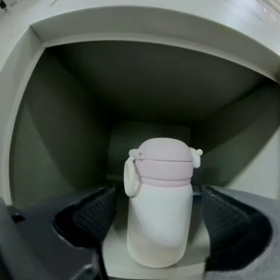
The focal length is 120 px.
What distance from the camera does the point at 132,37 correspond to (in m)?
0.07

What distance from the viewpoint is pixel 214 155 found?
25.4cm

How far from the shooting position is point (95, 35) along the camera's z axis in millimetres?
66

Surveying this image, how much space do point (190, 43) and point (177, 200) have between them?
0.426 ft

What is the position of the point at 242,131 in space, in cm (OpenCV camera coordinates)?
(18.6, -1.3, 16.2)

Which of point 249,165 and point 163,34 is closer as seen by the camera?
point 163,34

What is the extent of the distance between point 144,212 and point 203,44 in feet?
0.49

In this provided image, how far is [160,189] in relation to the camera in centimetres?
9.6

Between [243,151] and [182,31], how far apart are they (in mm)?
212

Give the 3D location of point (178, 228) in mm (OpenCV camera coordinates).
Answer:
(34, 86, 94)

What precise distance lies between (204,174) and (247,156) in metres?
0.17

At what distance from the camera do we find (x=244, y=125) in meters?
0.16

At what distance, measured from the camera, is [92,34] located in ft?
0.21

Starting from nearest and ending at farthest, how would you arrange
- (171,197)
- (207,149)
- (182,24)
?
(182,24) → (171,197) → (207,149)

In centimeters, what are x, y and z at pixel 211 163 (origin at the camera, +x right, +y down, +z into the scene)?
(18.6, 6.5, 26.6)

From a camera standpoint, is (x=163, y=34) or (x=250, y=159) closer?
(x=163, y=34)

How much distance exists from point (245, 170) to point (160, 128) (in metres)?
0.28

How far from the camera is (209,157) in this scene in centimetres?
27.7

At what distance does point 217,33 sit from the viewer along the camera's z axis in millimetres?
51

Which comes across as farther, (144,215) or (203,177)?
(203,177)

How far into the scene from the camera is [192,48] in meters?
0.07

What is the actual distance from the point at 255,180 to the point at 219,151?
0.11m

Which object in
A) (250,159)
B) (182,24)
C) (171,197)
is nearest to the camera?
(182,24)
